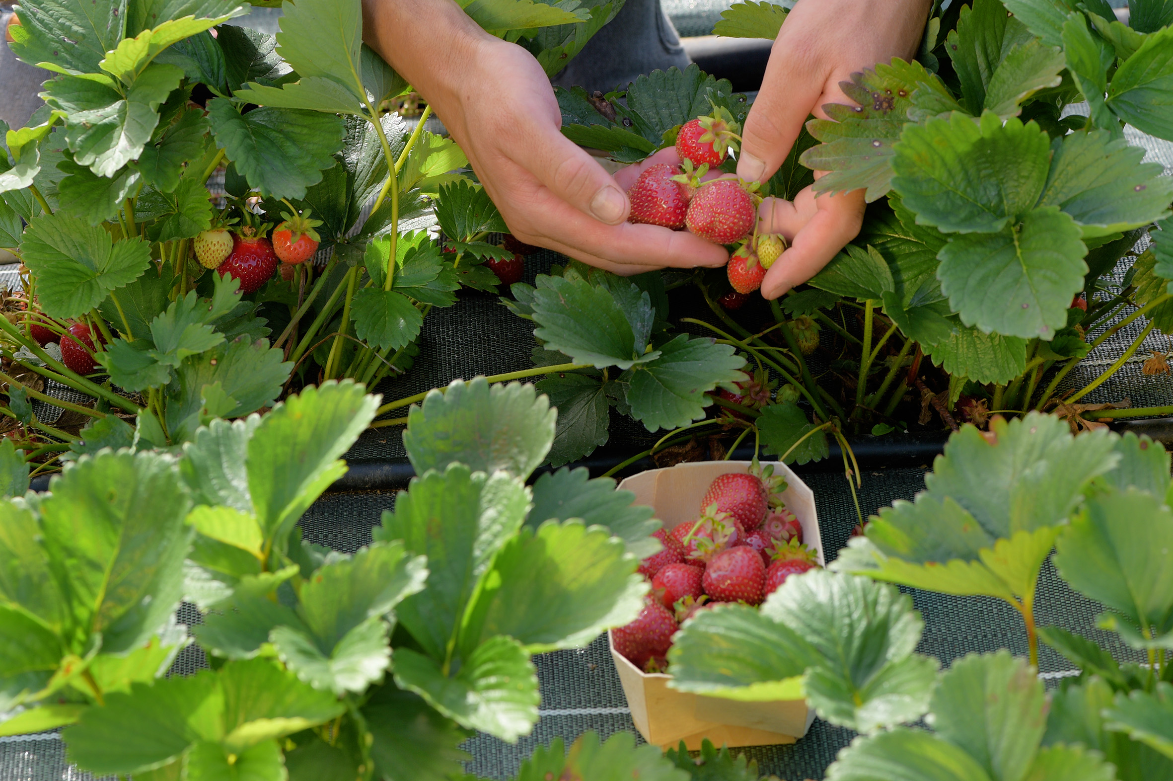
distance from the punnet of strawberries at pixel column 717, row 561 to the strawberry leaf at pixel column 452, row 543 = 21.5 cm.
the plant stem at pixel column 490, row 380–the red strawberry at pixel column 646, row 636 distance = 23.9 cm.
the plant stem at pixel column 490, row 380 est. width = 0.4 cm.
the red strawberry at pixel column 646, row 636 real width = 3.4 cm.
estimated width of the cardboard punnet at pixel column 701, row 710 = 12.5 cm.
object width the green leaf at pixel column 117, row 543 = 8.0 cm.
